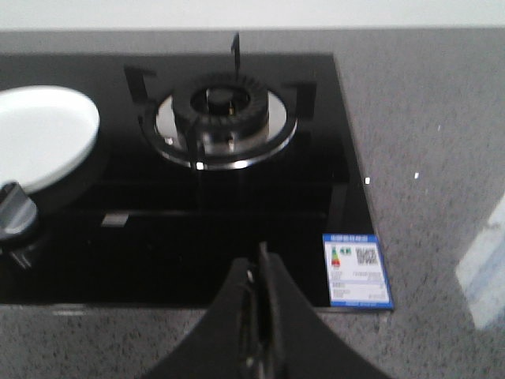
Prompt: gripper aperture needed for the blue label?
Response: around 4.7 cm

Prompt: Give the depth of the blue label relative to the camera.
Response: around 31.5 cm

